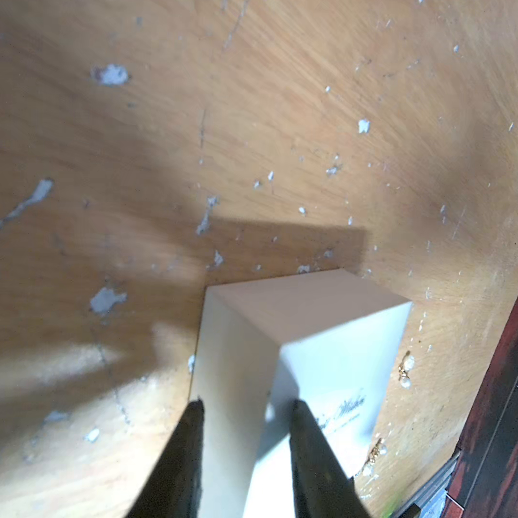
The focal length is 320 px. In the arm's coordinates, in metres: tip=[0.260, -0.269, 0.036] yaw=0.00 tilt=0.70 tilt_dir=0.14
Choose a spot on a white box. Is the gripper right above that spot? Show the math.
White box: at (291, 330)
Where the gripper would land: (235, 413)
Gap right in the image ~ 0.014 m
Gap up in the image ~ 0.025 m
Image right, in the arm's axes = (cos(yaw), sin(yaw)) = (cos(0.00), sin(0.00)) = (1.000, 0.000)
Image up, in the arm's axes = (-sin(yaw), cos(yaw)) = (0.000, 1.000)
Move = gap right * image right + gap up * image up = 0.014 * (1.000, 0.000) + 0.025 * (0.000, 1.000) = (0.014, 0.025) m
Goal = tip + move = (0.260, -0.269) + (0.014, 0.025) = (0.274, -0.244) m
Distance to move = sqrt(0.014**2 + 0.025**2) = 0.029 m
Lined up (within 0.02 m)? 0.029 >= 0.02, so no
